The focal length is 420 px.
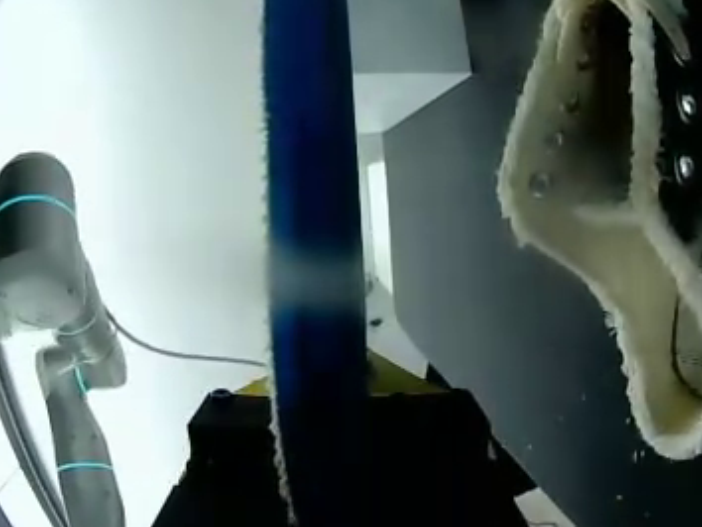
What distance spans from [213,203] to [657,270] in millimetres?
1533

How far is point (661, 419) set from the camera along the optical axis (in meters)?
0.136

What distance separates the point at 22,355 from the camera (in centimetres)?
158.5

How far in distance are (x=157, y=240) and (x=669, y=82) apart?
1658mm

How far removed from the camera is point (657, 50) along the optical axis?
0.079m

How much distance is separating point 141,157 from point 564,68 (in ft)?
5.274

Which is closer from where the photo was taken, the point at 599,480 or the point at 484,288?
the point at 599,480

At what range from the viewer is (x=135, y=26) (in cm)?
130.8

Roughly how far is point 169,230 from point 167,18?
849 mm

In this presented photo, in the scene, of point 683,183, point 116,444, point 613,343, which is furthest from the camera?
point 116,444

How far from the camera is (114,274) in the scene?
4.959 feet

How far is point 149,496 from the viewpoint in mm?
1767

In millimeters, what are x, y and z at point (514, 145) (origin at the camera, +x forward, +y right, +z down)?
(147, 63, -44)

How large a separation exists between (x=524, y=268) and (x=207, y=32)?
1536 millimetres

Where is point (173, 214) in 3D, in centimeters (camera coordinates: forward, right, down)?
(149.9, -68.0, -17.3)

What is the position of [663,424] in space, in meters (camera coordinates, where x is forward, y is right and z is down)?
(0.133, 0.133, 0.075)

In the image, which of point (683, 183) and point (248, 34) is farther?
point (248, 34)

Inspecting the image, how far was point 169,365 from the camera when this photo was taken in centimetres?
162.6

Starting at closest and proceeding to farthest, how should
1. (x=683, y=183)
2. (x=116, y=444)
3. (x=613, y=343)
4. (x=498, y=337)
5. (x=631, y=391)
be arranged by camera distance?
(x=683, y=183)
(x=631, y=391)
(x=613, y=343)
(x=498, y=337)
(x=116, y=444)

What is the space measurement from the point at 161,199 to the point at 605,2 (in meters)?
1.603

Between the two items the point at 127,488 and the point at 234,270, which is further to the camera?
the point at 127,488

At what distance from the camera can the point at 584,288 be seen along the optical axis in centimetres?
24.8

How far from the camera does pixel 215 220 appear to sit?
152.9 centimetres
